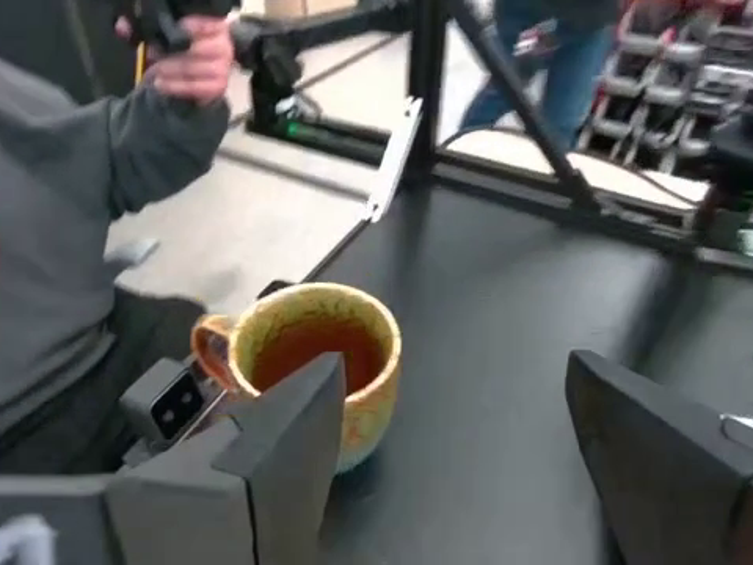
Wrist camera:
Query: If the camera-carrying gripper advances 0.4 m, do the fingertips travel past the point even with the mug?
Result: Yes.
Query: i'm wondering: would 0.49 m forward take the fingertips past the handle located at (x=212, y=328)?
Result: Yes.
Query: Which sideways direction, as seen in the image, moves the gripper toward the handle?
Result: Left.
